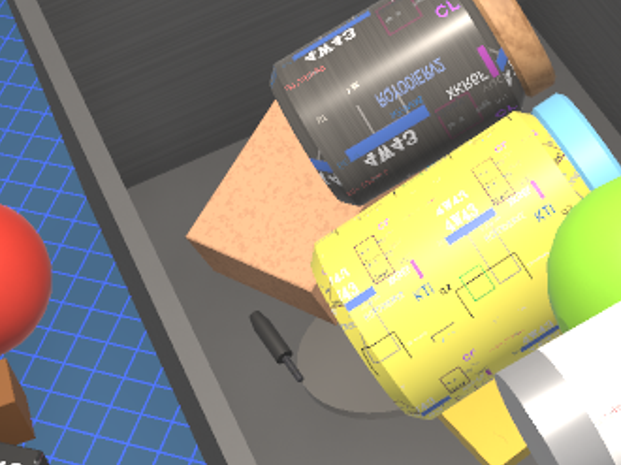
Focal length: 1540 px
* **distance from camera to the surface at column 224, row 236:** 713 millimetres.
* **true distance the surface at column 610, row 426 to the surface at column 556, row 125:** 173 millimetres.
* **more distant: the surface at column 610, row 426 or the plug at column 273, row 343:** The plug at column 273, row 343.
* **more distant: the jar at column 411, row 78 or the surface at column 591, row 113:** The surface at column 591, row 113.
